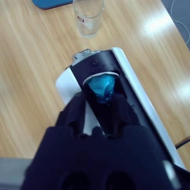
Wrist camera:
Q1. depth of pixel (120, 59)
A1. Approx. 13.0cm

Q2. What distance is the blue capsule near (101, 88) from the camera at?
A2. Approx. 10.7cm

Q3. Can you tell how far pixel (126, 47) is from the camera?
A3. Approx. 36.4cm

